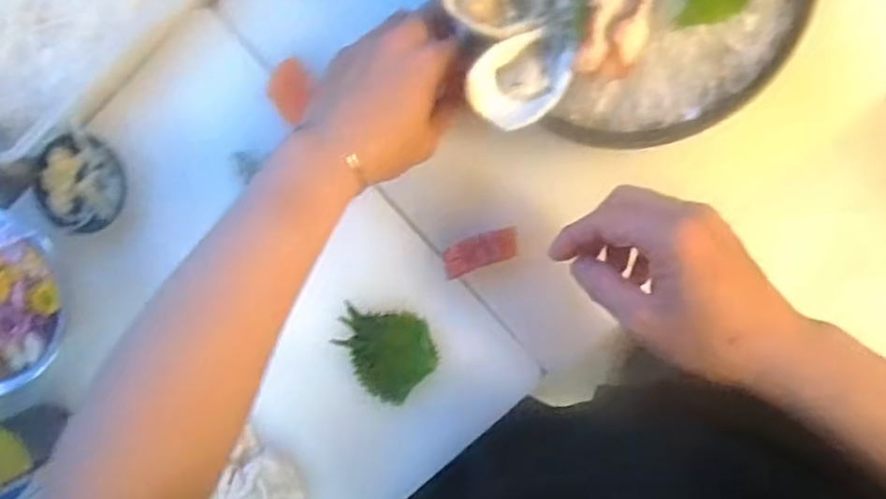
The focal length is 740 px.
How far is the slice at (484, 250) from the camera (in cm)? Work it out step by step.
Edge pixels: (443, 267), (518, 238)
True size ≈ 6.0 cm
Apparent size = √((518 − 443)² + (267 − 238)²) = 80 px
Distance = focal length × true size ÷ apparent size = 740 × 6.0 ÷ 80 = 55.5 cm
